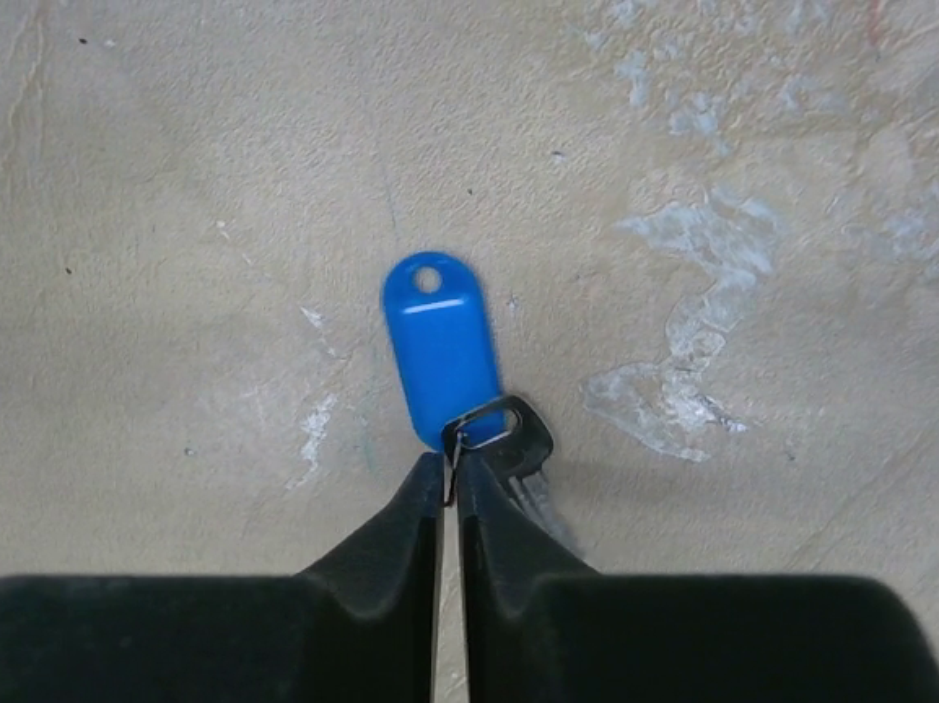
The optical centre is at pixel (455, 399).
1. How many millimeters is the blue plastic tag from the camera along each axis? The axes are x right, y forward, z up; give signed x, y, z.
(-4, 141, 12)
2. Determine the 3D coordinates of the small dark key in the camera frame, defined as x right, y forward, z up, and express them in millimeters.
(15, 148, -10)
